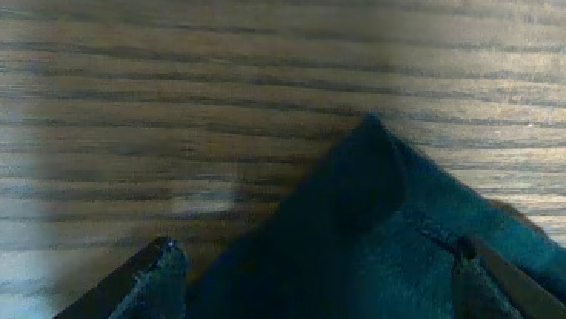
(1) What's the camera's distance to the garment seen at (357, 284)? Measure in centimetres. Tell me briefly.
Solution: Depth: 12 cm.
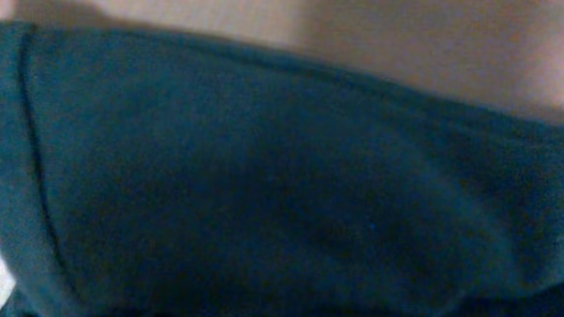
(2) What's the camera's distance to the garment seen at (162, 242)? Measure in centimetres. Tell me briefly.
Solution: Depth: 9 cm.
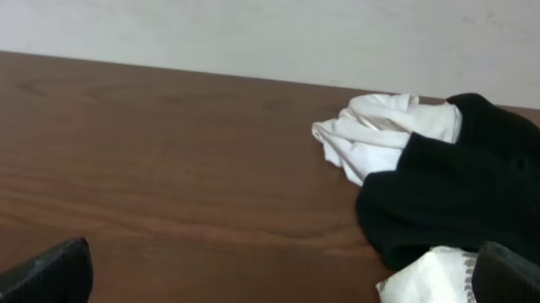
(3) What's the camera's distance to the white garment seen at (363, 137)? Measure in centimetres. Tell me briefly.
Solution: Depth: 40 cm.
